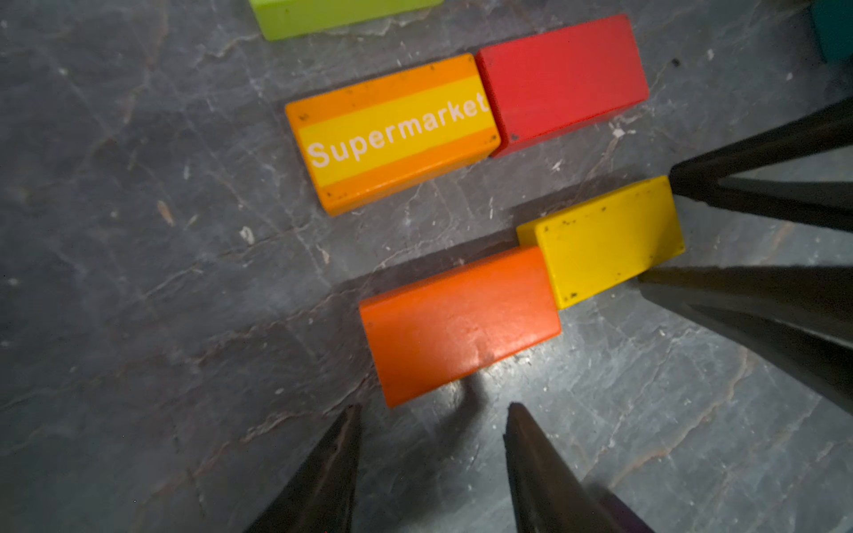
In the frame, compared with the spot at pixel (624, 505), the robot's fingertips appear higher.
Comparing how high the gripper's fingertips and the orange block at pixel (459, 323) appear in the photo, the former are lower.
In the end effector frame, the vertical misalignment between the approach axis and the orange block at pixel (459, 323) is 3.1 cm up.
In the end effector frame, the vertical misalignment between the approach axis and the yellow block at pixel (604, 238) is 4.6 cm up.
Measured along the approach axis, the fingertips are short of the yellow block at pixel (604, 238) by 3.4 cm.
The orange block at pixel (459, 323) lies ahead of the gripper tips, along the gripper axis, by 0.9 cm.
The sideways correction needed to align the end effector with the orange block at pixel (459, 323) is 0.9 cm right.
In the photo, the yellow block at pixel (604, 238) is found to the right of the gripper.
